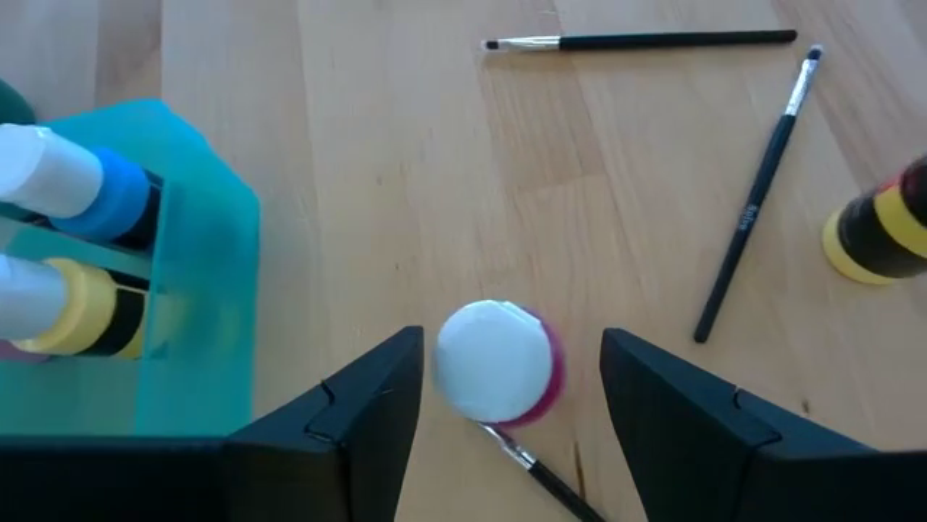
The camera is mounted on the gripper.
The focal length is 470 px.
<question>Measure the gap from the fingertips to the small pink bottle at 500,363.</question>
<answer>Estimated at 0.3 inches.</answer>
